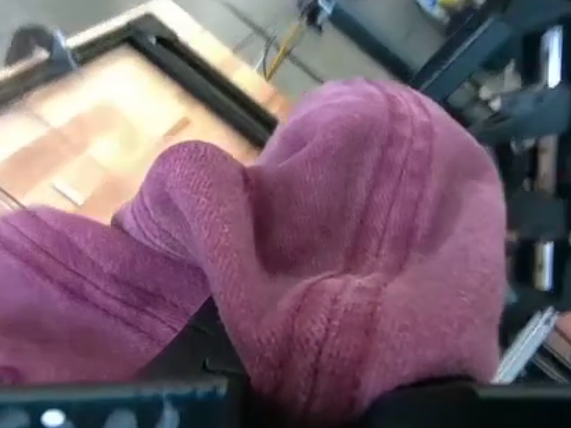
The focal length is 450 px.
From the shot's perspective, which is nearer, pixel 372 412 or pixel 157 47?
pixel 372 412

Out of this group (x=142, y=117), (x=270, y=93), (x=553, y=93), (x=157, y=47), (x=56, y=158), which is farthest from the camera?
(x=270, y=93)

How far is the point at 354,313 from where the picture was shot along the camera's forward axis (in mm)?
76

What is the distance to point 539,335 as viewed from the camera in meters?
0.69

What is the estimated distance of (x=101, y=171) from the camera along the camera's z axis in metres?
0.49

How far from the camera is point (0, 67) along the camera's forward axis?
46.8 cm

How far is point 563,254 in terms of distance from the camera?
0.31 metres

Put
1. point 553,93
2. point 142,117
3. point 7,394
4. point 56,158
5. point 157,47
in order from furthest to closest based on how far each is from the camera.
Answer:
point 157,47 → point 142,117 → point 56,158 → point 553,93 → point 7,394

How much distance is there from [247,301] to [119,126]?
519mm

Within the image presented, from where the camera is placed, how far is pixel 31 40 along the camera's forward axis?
50.9 centimetres

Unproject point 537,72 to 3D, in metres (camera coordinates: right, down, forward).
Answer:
(0.164, -0.093, 0.313)

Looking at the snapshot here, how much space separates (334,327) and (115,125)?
52.9 centimetres

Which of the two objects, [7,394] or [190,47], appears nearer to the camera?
[7,394]

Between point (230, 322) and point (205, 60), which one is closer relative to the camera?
point (230, 322)

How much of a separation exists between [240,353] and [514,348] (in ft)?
2.39

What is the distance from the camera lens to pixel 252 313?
7.9 cm

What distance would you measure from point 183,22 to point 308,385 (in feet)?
2.54

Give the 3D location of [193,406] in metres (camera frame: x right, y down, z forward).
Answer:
(-0.007, 0.015, 0.035)

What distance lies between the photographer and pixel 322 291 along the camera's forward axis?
0.266ft

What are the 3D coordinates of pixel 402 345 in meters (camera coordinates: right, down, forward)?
(0.018, 0.020, 0.071)

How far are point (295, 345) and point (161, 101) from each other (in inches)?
23.41

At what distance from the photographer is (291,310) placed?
7.9 cm

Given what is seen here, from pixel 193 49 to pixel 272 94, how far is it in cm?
15.3
